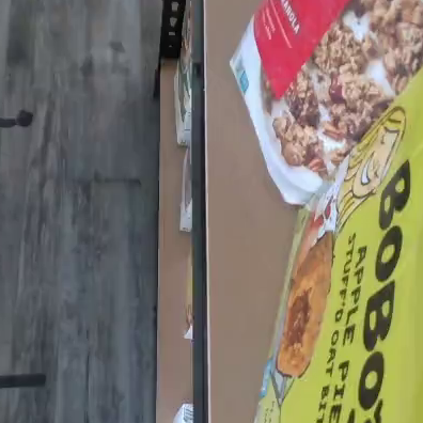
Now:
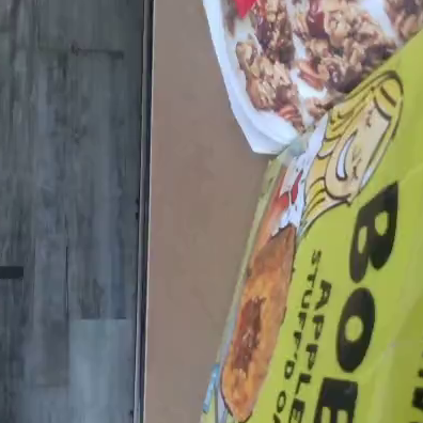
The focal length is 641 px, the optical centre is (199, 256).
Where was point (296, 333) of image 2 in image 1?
[341, 291]
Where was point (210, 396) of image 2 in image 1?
[267, 382]
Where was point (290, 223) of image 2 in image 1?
[326, 231]
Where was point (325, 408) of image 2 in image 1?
[371, 312]
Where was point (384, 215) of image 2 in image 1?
[401, 181]
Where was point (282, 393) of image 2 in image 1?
[335, 332]
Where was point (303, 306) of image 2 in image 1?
[345, 272]
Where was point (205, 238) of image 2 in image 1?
[252, 268]
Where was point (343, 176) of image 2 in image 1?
[367, 181]
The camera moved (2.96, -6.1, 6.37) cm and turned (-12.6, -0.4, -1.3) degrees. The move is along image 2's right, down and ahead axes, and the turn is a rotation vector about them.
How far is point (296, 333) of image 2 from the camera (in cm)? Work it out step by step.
Same point in image 1: (341, 291)
Lens distortion: small
Without the rotation = (341, 291) rotated by (12.6, 0.4, 1.3) degrees = (348, 152)
Disparity in y = 152 - 333 = -181 px
Pixels from centre = 152 - 256 = -104 px
Depth = (focal length * move down - pixels from centre * move ahead) / disparity = (641 * (-6.1) - (-104) * 6.37) / (-181) = (-3910.1 - (-662.48)) / (-181) = -3247.62 / (-181) = 17.9 cm
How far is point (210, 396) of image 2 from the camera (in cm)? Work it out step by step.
Same point in image 1: (267, 382)
Lens distortion: small
Without the rotation = (267, 382) rotated by (12.6, 0.4, 1.3) degrees = (269, 241)
Disparity in y = 241 - 396 = -155 px
Pixels from centre = 241 - 256 = -15 px
Depth = (focal length * move down - pixels from centre * move ahead) / disparity = (641 * (-6.1) - (-15) * 6.37) / (-155) = (-3910.1 - (-95.55)) / (-155) = -3814.55 / (-155) = 24.6 cm
